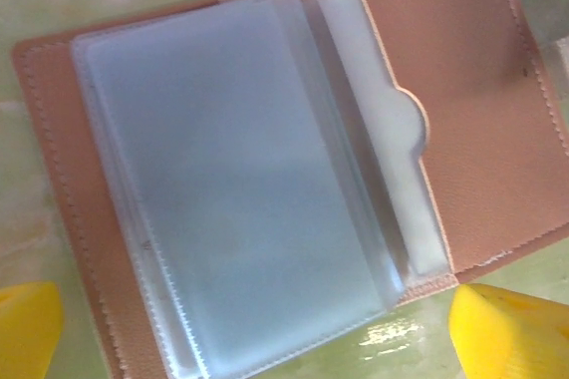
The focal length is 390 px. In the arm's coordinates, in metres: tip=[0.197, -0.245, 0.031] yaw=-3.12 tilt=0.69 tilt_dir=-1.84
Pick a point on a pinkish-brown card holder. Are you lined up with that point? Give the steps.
Pinkish-brown card holder: at (449, 47)
Spot straight below the gripper: (246, 272)
Offset right in the picture ≈ 0.071 m
Offset up in the picture ≈ 0.072 m
Picture right, in the arm's axes = (cos(yaw), sin(yaw)) = (cos(-3.12), sin(-3.12)) = (-1.000, -0.022)
Picture up, in the arm's axes = (-sin(yaw), cos(yaw)) = (0.022, -1.000)
Move = offset right * picture right + offset up * picture up = 0.071 * (-1.000, -0.022) + 0.072 * (0.022, -1.000) = (-0.069, -0.074) m
Goal = tip + move = (0.197, -0.245) + (-0.069, -0.074) = (0.128, -0.319) m
Length of the move = sqrt((-0.069)^2 + (-0.074)^2) = 0.101 m
Lined up (within 0.02 m)? 0.101 >= 0.02, so no
